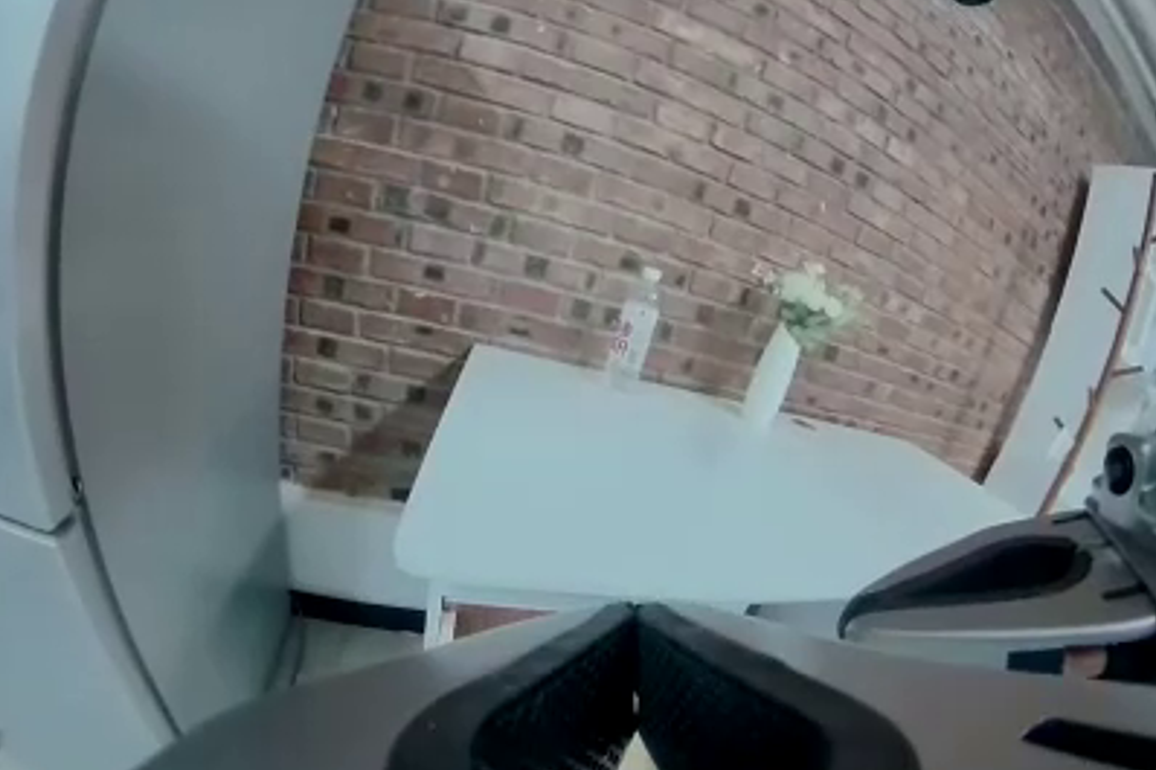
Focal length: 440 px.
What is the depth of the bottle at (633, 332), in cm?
76.2
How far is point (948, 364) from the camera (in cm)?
114.7
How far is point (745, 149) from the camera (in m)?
0.792
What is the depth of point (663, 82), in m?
0.711
